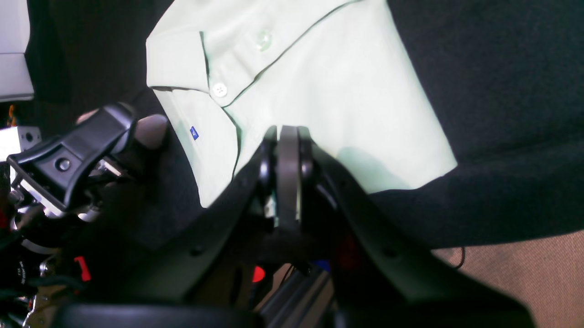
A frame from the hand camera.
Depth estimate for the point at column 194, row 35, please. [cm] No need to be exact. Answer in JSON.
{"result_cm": 23}

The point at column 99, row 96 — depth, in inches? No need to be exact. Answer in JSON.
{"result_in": 14}

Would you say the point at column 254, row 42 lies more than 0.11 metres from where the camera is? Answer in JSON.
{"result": true}

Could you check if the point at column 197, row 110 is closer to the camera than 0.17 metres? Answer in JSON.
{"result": false}

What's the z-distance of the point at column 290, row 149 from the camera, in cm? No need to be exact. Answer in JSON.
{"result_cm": 10}

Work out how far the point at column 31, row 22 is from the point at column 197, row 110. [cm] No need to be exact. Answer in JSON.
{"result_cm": 44}

